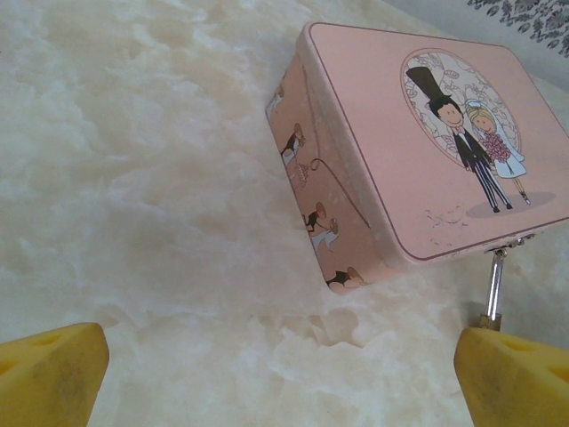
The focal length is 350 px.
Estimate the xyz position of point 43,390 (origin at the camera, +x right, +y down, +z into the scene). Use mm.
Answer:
(-48, 36, 71)

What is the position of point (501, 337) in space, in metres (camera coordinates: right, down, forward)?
(0.054, 0.029, 0.084)

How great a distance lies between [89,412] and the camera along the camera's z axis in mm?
89

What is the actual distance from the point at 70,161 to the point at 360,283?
0.206 m

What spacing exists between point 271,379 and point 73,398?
0.510 feet

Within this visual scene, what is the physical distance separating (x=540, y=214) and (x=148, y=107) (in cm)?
29.8

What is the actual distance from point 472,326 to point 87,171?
0.322 m

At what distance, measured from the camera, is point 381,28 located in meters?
0.430

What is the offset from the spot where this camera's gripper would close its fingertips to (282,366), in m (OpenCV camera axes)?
(0.002, 0.062, 0.130)

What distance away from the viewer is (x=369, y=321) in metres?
0.260

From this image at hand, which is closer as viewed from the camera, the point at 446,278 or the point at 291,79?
the point at 291,79

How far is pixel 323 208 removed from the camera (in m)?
0.247

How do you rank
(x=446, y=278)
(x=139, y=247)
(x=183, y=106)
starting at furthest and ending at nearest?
(x=446, y=278) → (x=183, y=106) → (x=139, y=247)

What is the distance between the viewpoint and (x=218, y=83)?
298mm

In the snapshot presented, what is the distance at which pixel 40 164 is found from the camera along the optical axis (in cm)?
21.8

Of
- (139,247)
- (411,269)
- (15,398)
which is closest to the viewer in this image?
(15,398)

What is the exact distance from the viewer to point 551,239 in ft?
1.267

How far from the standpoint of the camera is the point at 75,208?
0.706 feet

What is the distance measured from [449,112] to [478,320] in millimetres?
178

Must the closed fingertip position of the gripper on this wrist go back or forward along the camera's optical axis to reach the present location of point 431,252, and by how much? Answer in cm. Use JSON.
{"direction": "forward", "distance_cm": 10.1}

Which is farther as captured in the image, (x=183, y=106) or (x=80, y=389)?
(x=183, y=106)

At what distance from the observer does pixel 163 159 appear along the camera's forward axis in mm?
251

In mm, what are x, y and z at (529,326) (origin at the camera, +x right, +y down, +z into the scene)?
(232, 101, 320)

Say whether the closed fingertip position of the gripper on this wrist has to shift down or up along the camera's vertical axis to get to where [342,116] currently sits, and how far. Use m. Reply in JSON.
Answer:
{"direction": "up", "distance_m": 0.095}

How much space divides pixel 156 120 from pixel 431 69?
0.704 feet

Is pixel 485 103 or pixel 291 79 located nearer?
pixel 291 79

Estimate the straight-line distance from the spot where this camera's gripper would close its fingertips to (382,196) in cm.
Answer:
12.9
